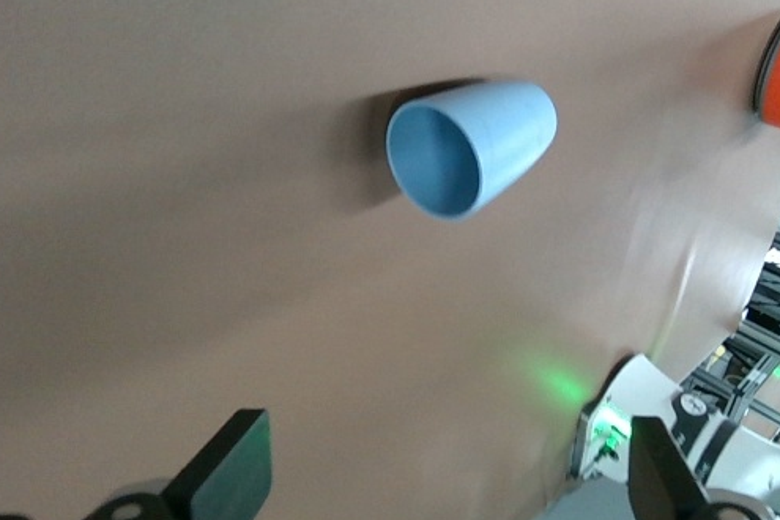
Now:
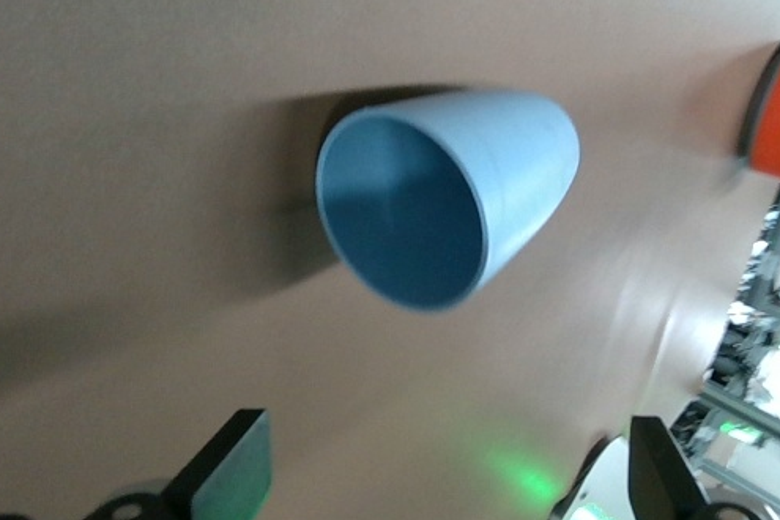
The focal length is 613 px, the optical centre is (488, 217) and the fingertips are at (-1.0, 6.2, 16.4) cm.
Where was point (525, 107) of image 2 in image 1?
[513, 94]
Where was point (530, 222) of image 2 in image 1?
[512, 168]
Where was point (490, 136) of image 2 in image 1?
[486, 115]
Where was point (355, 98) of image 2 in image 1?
[409, 91]
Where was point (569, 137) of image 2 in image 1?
[546, 111]
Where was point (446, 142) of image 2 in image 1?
[458, 121]
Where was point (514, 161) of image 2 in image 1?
[501, 130]
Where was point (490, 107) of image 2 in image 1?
[490, 96]
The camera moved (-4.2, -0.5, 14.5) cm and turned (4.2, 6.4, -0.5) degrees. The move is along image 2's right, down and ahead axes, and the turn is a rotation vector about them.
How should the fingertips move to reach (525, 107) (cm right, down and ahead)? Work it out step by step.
Match in image 1: (513, 94)
Lens distortion: small
Without the rotation = (513, 94) rotated by (-4.2, -6.4, 0.5) degrees = (445, 140)
Shift in x = 445 - 525 = -80 px
Pixels from centre = 445 - 488 = -43 px
Depth = (focal length * move right - pixels from centre * move ahead) / shift = (613 * (-4.2) - (-43) * 14.5) / (-80) = (-2574.6 - (-623.5)) / (-80) = -1951.1 / (-80) = 24.4 cm
Right of the camera = (x - centre x) * depth / focal length = (525 - 488) * 24.4 / 613 = 1.5 cm
Down from the camera = (y - centre y) * depth / focal length = (107 - 217) * 24.4 / 613 = -4.4 cm
Offset = (right, down, depth) - fingertips = (1.5, -4.4, 24.4) - (-1.0, 6.2, 16.4) = (2.5, -10.6, 8.0) cm
Is that point where the fingertips would close? no
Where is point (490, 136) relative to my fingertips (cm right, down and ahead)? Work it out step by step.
Match in image 1: (486, 115)
Lens distortion: small
Without the rotation = (486, 115) rotated by (-4.2, -6.4, 0.5) degrees = (418, 160)
Shift in x = 418 - 490 = -72 px
Pixels from centre = 418 - 488 = -70 px
Depth = (focal length * move right - pixels from centre * move ahead) / shift = (613 * (-4.2) - (-70) * 14.5) / (-72) = (-2574.6 - (-1015)) / (-72) = -1559.6 / (-72) = 21.7 cm
Right of the camera = (x - centre x) * depth / focal length = (490 - 488) * 21.7 / 613 = 0.1 cm
Down from the camera = (y - centre y) * depth / focal length = (136 - 217) * 21.7 / 613 = -2.9 cm
Offset = (right, down, depth) - fingertips = (0.1, -2.9, 21.7) - (-1.0, 6.2, 16.4) = (1.1, -9.1, 5.3) cm
Is that point where the fingertips would close? no
